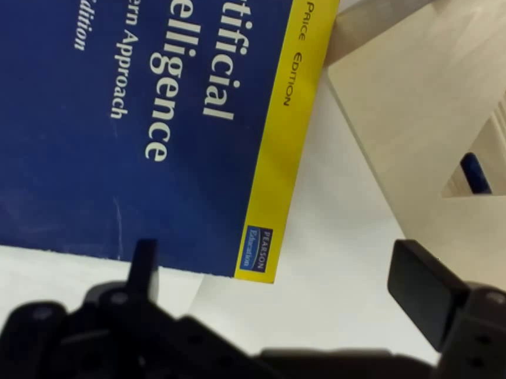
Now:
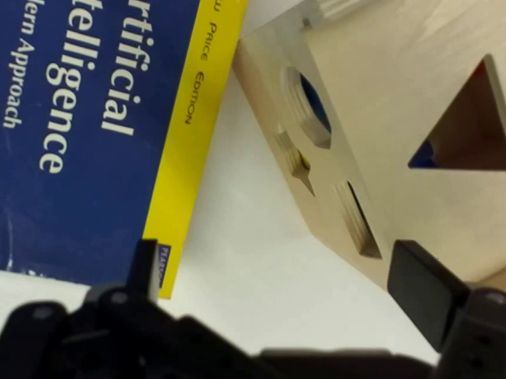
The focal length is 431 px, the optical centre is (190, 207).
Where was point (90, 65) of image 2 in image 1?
[191, 52]
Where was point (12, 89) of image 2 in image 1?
[117, 80]
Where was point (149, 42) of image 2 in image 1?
[248, 25]
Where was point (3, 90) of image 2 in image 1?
[109, 82]
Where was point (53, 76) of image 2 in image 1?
[156, 65]
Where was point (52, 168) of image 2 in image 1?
[156, 157]
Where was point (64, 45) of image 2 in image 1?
[167, 34]
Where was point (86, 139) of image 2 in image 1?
[188, 126]
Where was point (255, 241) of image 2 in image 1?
[351, 222]
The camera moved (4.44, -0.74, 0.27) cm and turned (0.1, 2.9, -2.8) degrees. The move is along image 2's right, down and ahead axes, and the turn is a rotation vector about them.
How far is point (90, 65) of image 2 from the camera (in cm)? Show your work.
Same point in image 1: (191, 52)
Lens distortion: small
With the camera's turn undone = (191, 52) rotated by (-0.1, -2.9, 2.8) degrees = (177, 52)
Parallax in x = 177 - 90 = 87 px
Pixels from centre = 177 - 190 = -13 px
Depth = (focal length * move right - pixels from centre * move ahead) / parallax = (431 * 4.44 - (-13) * 0.27) / 87 = (1913.64 - (-3.51)) / 87 = 1917.15 / 87 = 22.0 cm
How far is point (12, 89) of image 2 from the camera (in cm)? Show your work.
Same point in image 1: (117, 80)
Lens distortion: small
With the camera's turn undone = (117, 80) rotated by (-0.1, -2.9, 2.8) degrees = (101, 76)
Parallax in x = 101 - 12 = 89 px
Pixels from centre = 101 - 190 = -89 px
Depth = (focal length * move right - pixels from centre * move ahead) / parallax = (431 * 4.44 - (-89) * 0.27) / 89 = (1913.64 - (-24.03)) / 89 = 1937.67 / 89 = 21.8 cm
